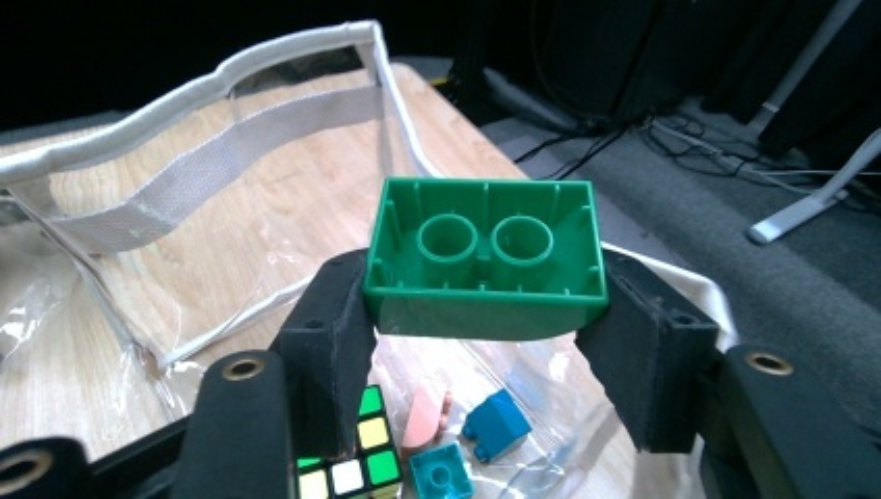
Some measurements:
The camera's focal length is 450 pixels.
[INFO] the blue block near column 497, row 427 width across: 1.3 inches
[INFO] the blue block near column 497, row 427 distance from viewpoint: 11.3 inches
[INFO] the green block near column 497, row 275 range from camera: 3.5 inches
